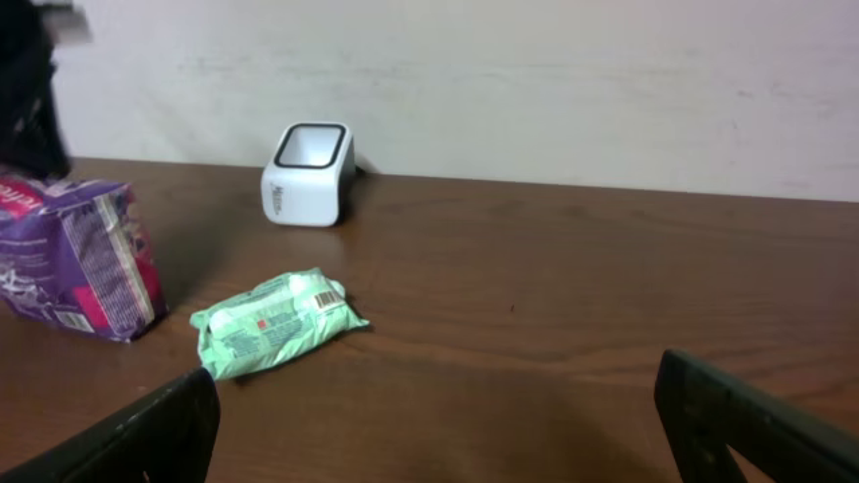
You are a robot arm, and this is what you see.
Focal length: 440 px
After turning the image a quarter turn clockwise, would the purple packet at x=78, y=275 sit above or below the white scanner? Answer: above
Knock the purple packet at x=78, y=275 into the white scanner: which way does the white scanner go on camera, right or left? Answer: right
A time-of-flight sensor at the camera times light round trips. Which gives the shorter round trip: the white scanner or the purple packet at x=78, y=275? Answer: the purple packet
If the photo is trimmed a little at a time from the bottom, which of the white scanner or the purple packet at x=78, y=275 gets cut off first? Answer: the purple packet
